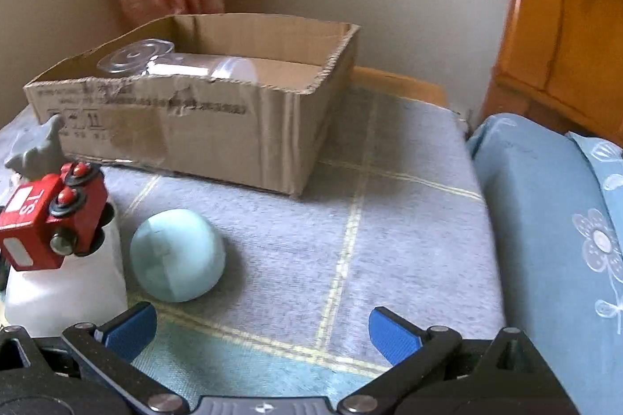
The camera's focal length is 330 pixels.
How far are the red toy train near (49, 223) and the white container near (66, 285) from each other?
Answer: 0.030 m
Depth-wise, which is further back, the cardboard box or the pale blue ball?
A. the cardboard box
B. the pale blue ball
Answer: A.
How much jaw opening does the pale blue ball require?
A. 0.112 m
B. 0.052 m
Answer: B.
how far away is the red toy train from the camera in this shot
A. 0.243 m
B. 0.499 m
C. 0.119 m
D. 1.024 m
Answer: C.
Camera-to-white container range?
A. 0.129 m
B. 0.074 m
Answer: A.
